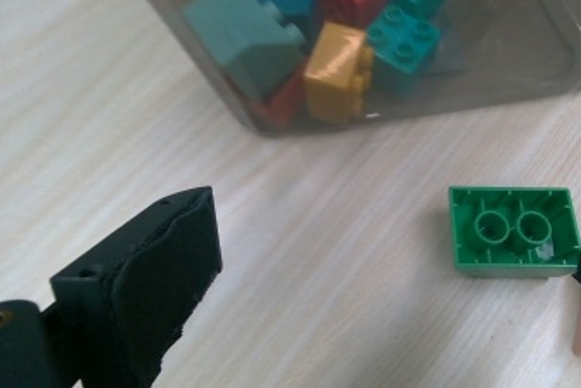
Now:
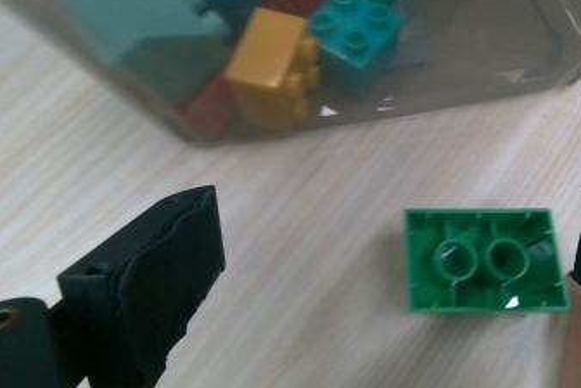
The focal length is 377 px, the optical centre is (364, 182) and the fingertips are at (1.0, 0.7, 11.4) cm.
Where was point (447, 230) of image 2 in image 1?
[482, 206]
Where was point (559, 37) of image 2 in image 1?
[572, 50]
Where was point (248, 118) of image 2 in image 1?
[311, 113]
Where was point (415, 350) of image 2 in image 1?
[456, 305]
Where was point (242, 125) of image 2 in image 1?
[306, 119]
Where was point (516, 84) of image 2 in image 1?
[535, 89]
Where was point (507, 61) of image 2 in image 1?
[527, 70]
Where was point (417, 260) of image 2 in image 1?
[460, 227]
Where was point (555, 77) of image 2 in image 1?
[569, 84]
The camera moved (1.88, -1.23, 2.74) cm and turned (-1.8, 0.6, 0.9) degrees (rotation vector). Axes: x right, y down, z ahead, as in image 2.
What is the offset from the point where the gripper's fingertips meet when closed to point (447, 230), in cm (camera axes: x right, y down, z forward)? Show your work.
Match in image 1: (482, 206)
Lens distortion: small
With the camera's turn undone = (482, 206) rotated by (1.8, -0.6, -0.9) degrees = (478, 192)
Shift in y = 192 - 230 = -38 px
Pixels from centre = 192 - 182 = 10 px
Depth = (focal length * move down - pixels from centre * move ahead) / shift = (377 * (-1.23) - 10 * 2.74) / (-38) = (-463.71 - 27.4) / (-38) = -491.11 / (-38) = 12.9 cm
Right of the camera = (x - centre x) * depth / focal length = (447 - 364) * 12.9 / 377 = 2.8 cm
Down from the camera = (y - centre y) * depth / focal length = (230 - 182) * 12.9 / 377 = 1.6 cm
From the fingertips = (right, down, depth) - fingertips = (2.8, 1.6, 12.9) - (1.0, 0.7, 11.4) = (1.8, 0.9, 1.5) cm
Between the fingers? maybe
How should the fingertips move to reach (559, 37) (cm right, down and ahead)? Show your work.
Match in image 1: (572, 50)
Lens distortion: small
With the camera's turn undone = (572, 50) rotated by (1.8, -0.6, -0.9) degrees = (567, 34)
Shift in x = 567 - 559 = 8 px, too small to triangulate
Depth: about 12.6 cm
Right of the camera = (x - centre x) * depth / focal length = (559 - 364) * 12.6 / 377 = 6.5 cm
Down from the camera = (y - centre y) * depth / focal length = (37 - 182) * 12.6 / 377 = -4.8 cm
From the fingertips = (right, down, depth) - fingertips = (6.5, -4.8, 12.6) - (1.0, 0.7, 11.4) = (5.5, -5.5, 1.2) cm
Between the fingers? no
